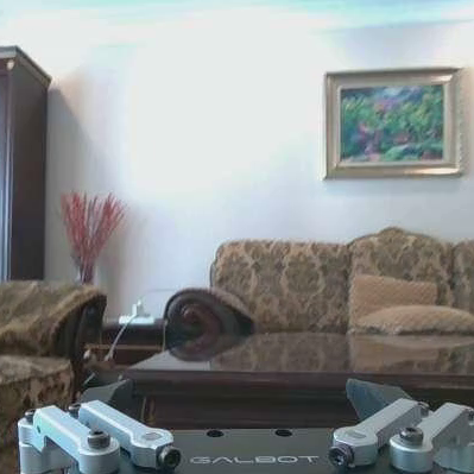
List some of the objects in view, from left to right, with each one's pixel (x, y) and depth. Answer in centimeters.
1. glass vase: [86, 272]; 282.2 cm
2. red dried flower: [89, 223]; 291.3 cm
3. dark wooden side table: [139, 342]; 209.8 cm
4. white power strip: [139, 316]; 214.8 cm
5. beige cushion: [368, 294]; 238.4 cm
6. framed painting: [409, 121]; 279.6 cm

